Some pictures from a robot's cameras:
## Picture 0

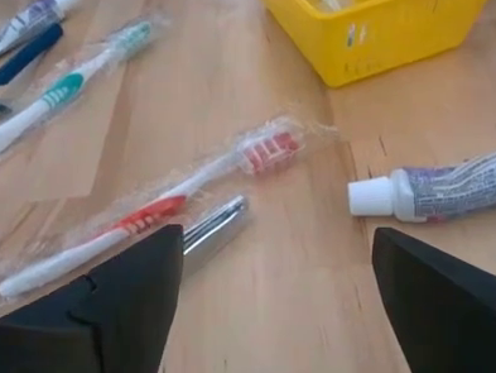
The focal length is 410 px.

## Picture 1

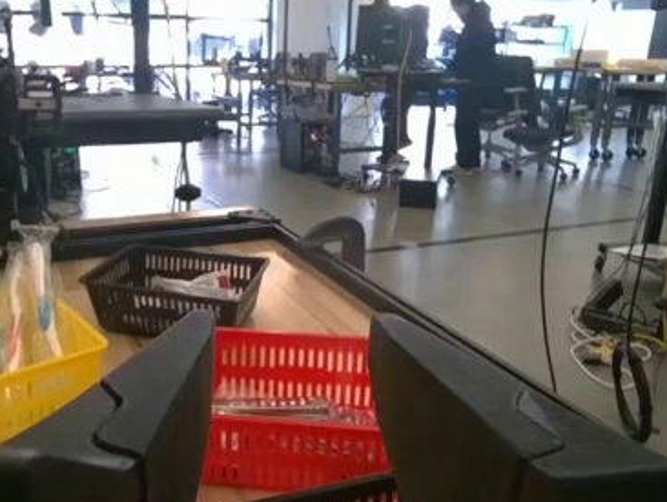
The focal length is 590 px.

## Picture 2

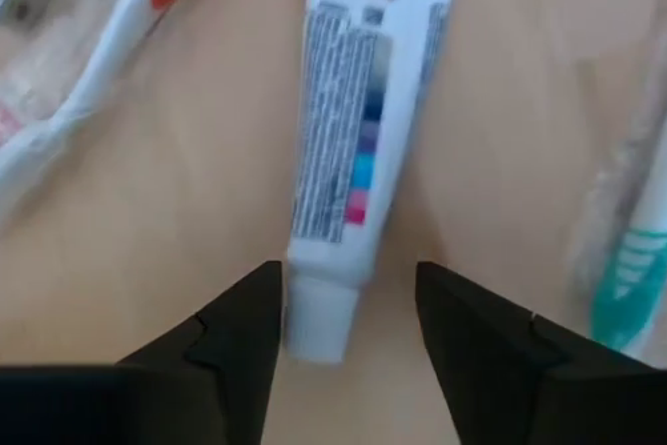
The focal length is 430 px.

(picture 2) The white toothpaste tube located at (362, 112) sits 0.044 m from the gripper's fingertips.
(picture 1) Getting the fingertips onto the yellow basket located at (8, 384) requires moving 0.164 m to the left, 0.168 m down and 0.223 m forward.
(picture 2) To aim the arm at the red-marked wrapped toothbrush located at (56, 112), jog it 0.075 m to the left and 0.041 m up.
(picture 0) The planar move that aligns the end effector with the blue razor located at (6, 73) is 0.190 m to the left and 0.017 m up.
